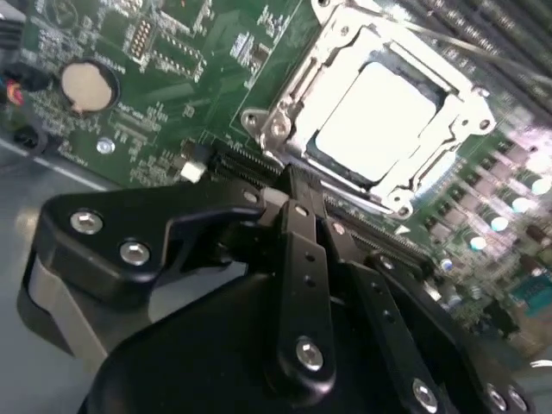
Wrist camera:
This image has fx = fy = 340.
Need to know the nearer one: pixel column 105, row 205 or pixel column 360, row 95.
pixel column 105, row 205
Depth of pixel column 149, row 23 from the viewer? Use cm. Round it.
14
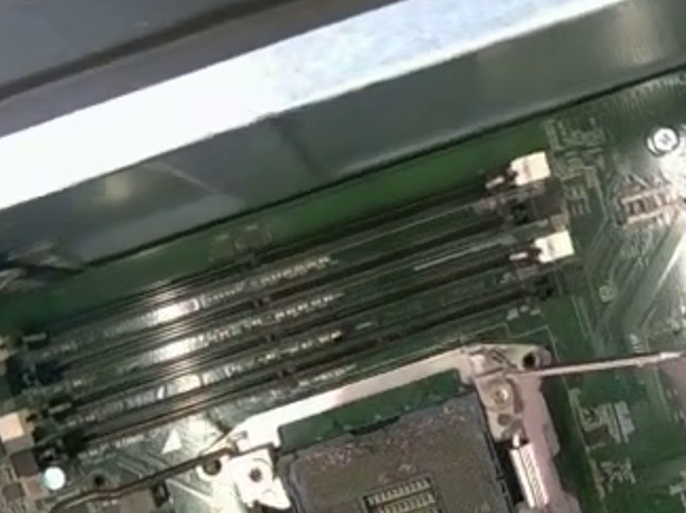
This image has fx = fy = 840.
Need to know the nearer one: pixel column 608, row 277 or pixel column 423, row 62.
pixel column 423, row 62
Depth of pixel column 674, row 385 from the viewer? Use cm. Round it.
23
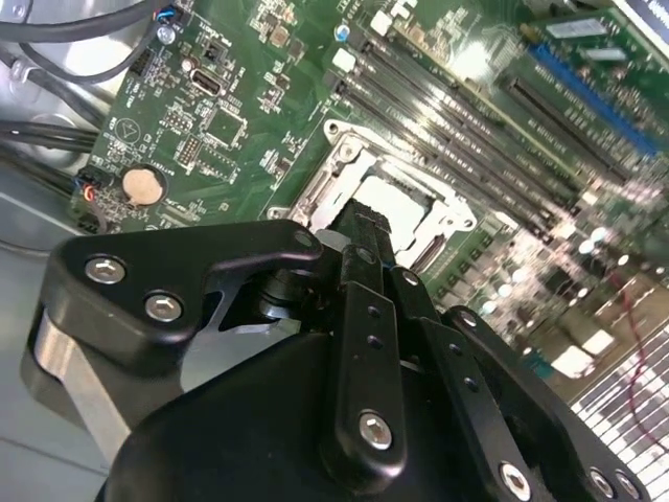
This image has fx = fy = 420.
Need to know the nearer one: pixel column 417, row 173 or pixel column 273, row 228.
pixel column 273, row 228
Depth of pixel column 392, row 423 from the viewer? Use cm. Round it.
7
